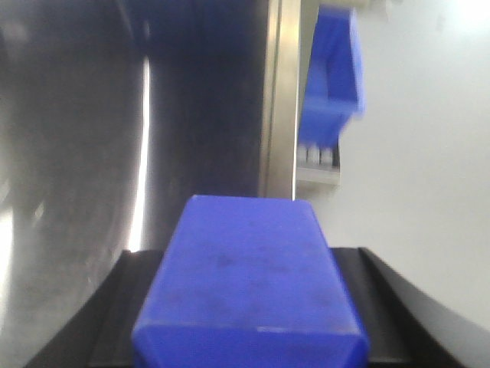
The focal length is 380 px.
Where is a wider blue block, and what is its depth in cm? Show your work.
Location: (247, 293)
Opposite edges: (153, 282), (342, 282)
Apparent size = 342 - 153 = 189 px
Real size ≈ 4.0 cm
Distance from the camera = focal length · real size / apparent size = 380 · 4.0 / 189 = 8.0 cm
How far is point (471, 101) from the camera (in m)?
1.299
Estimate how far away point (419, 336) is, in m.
0.071
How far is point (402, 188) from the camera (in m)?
1.133
